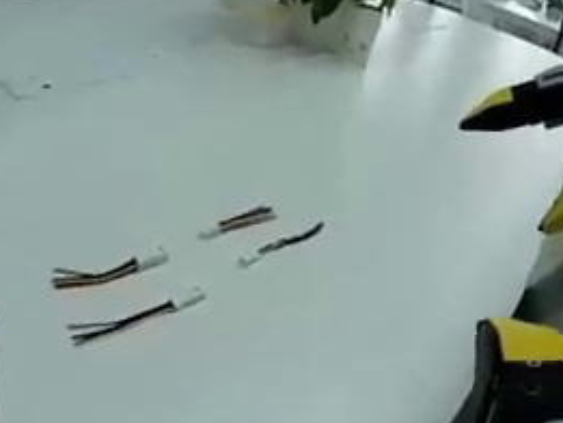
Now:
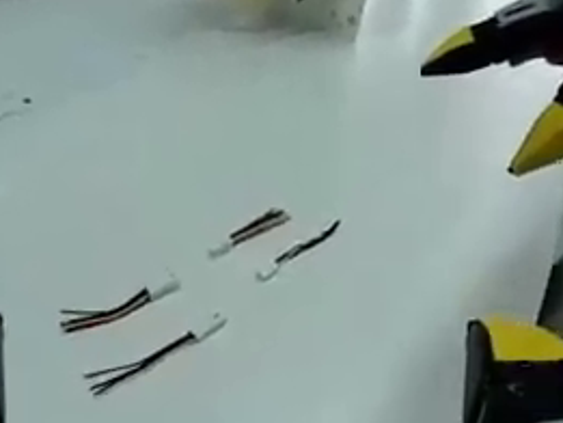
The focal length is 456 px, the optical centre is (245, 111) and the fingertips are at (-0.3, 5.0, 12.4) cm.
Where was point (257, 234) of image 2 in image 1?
[244, 225]
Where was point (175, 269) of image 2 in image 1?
[164, 245]
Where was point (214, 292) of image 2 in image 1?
[197, 269]
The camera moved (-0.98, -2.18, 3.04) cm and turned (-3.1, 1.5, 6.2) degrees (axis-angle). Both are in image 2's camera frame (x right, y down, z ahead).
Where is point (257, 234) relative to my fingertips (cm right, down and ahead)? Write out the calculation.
In image 1: (244, 225)
Lens distortion: small
With the camera's turn undone = (244, 225) rotated by (3.1, -1.5, -6.2) degrees = (243, 199)
Shift in y = 199 - 234 = -35 px
Pixels from centre = 199 - 111 = 88 px
Depth = (focal length · move down - pixels from centre · move ahead) / shift = (456 · (-2.18) - 88 · 3.04) / (-35) = (-994.08 - 267.52) / (-35) = -1261.6 / (-35) = 36.0 cm
Right of the camera ≈ 1.0 cm
Down from the camera ≈ 9.9 cm
From the fingertips = (right, down, depth) - fingertips = (1.0, 9.9, 36.0) - (-0.3, 5.0, 12.4) = (1.3, 4.9, 23.6) cm
Is that point where the fingertips would close? no
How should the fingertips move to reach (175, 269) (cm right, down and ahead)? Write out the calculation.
In image 1: (164, 245)
Lens distortion: small
With the camera's turn undone = (164, 245) rotated by (3.1, -1.5, -6.2) degrees = (166, 228)
Shift in y = 228 - 269 = -41 px
Pixels from centre = 228 - 111 = 117 px
Depth = (focal length · move down - pixels from centre · move ahead) / shift = (456 · (-2.18) - 117 · 3.04) / (-41) = (-994.08 - 355.68) / (-41) = -1349.76 / (-41) = 32.9 cm
Right of the camera ≈ -5.3 cm
Down from the camera ≈ 12.0 cm
From the fingertips = (right, down, depth) - fingertips = (-5.3, 12.0, 32.9) - (-0.3, 5.0, 12.4) = (-5.0, 7.0, 20.5) cm
Is that point where the fingertips would close? no
